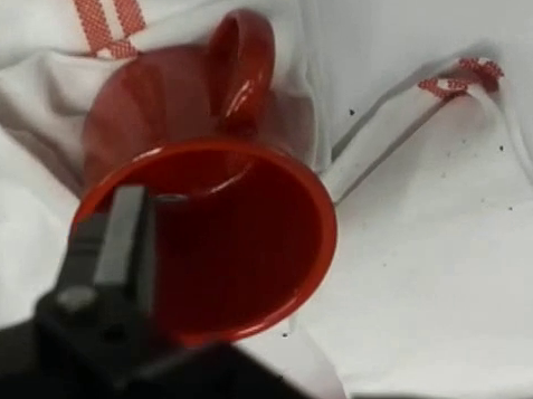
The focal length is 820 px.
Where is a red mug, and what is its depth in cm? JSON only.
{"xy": [188, 133], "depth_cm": 26.7}
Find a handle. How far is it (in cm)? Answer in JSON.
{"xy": [243, 41], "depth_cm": 28.0}
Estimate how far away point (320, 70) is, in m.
0.318
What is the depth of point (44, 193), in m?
0.320
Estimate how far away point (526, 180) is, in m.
0.349
